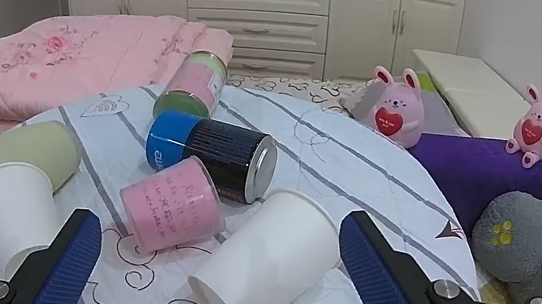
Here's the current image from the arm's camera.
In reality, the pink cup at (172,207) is 7 cm wide.
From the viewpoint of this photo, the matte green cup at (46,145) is 32 cm away.
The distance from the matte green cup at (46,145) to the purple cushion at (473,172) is 71 cm.
